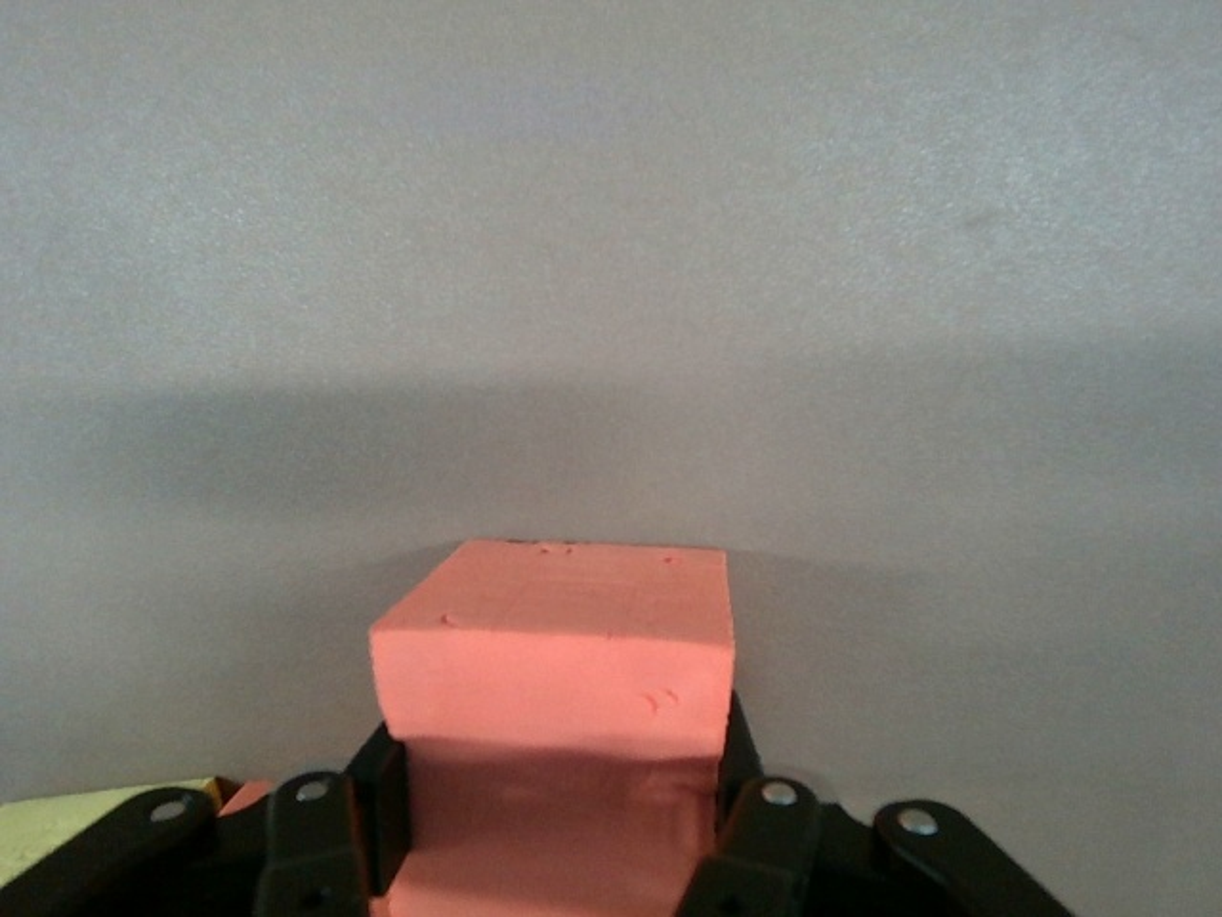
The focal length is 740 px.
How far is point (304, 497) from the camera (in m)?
0.182
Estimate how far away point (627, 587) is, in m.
0.145
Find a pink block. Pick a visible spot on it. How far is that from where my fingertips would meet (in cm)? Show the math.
Where the fingertips would meet: at (570, 746), depth ≈ 16.4 cm
Pink block: at (554, 679), depth ≈ 12.2 cm
Ahead = object depth - fingertip depth = 12.2 - 16.4 = -4.2 cm
Right of the fingertips ≈ 0.0 cm
Down from the fingertips ≈ -2.7 cm
Straight-line distance = √(ahead² + right² + down²) = √((-4.2)² + 0.0² + (-2.7)²) = 5.0 cm
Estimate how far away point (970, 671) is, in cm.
17.8
